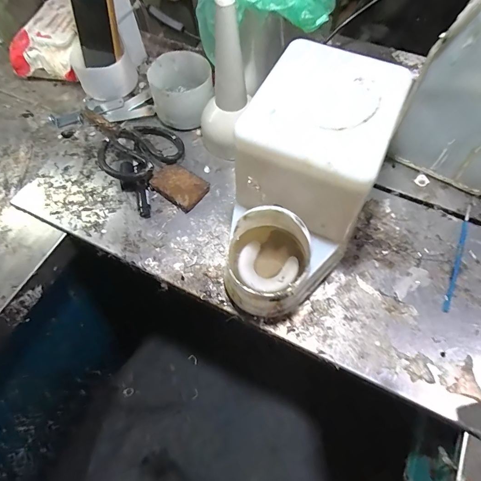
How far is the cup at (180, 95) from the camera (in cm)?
47.1
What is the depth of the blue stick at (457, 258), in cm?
39.5
